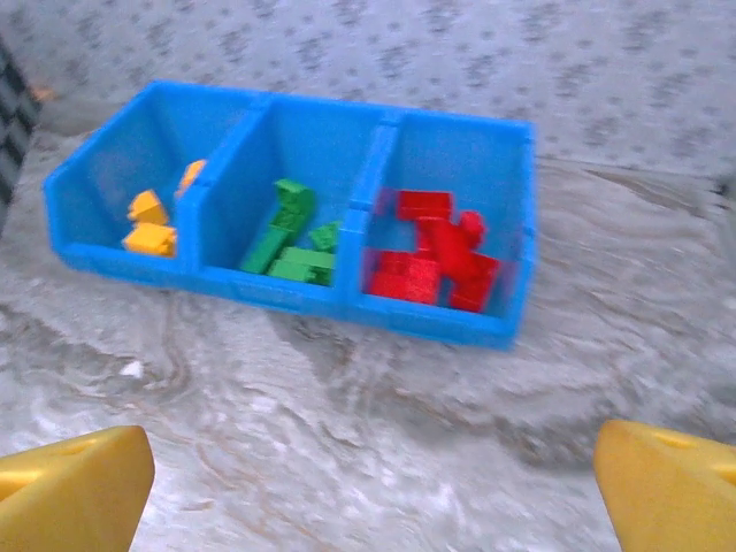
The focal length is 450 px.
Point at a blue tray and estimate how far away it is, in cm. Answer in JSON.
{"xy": [330, 137], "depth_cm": 53.6}
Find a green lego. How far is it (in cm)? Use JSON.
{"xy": [323, 236], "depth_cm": 49.6}
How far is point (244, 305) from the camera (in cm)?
46.7
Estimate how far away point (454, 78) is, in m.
0.597
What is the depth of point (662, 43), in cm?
51.3
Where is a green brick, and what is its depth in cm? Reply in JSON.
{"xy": [257, 263], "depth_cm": 45.7}
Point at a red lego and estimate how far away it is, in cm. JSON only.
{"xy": [415, 204], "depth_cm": 52.9}
